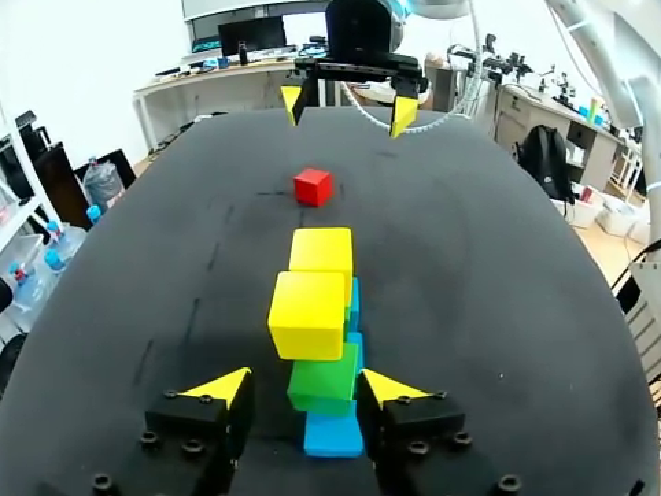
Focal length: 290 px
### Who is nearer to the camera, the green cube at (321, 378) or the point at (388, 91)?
the green cube at (321, 378)

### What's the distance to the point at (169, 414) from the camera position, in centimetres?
6 cm

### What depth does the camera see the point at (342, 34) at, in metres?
0.24 m

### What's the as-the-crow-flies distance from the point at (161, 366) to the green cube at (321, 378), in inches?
5 in

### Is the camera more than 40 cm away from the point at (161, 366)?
no

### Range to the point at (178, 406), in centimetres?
7 cm

